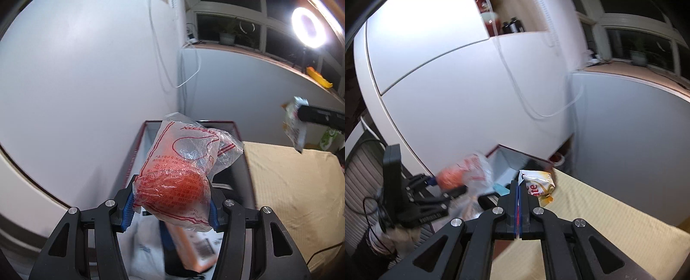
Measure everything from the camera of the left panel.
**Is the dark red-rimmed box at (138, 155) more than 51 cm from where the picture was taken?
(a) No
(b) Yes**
a

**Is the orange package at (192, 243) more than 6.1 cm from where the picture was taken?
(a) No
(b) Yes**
b

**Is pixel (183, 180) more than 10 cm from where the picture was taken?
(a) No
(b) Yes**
a

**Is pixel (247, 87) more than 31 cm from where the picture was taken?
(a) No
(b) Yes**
b

